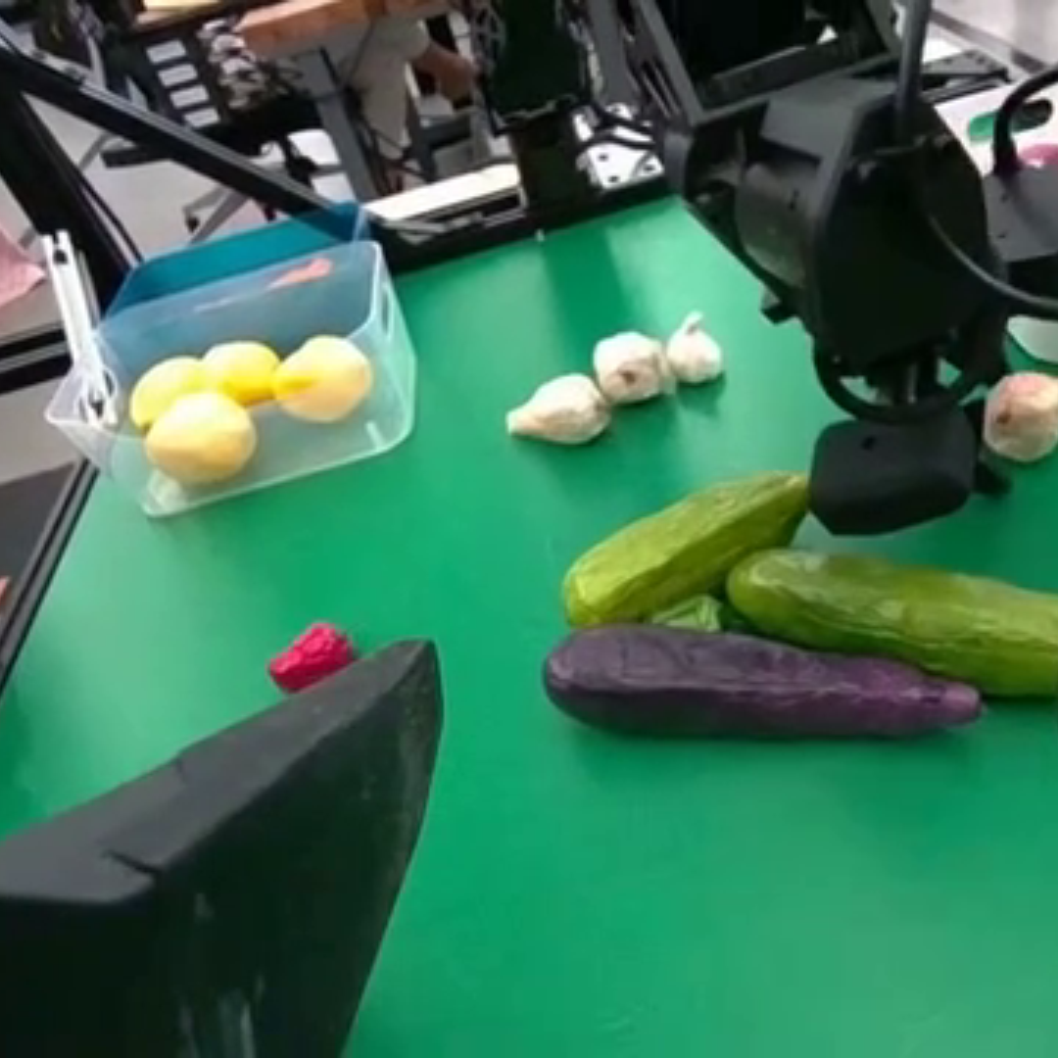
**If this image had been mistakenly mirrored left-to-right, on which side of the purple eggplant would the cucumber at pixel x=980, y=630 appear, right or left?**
Left.

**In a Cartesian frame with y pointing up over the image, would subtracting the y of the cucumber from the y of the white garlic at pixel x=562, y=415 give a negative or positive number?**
Positive.

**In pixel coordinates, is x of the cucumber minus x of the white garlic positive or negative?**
Positive.

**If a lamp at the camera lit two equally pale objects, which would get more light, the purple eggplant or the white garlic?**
The purple eggplant.

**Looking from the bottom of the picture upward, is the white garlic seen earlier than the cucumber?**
No.

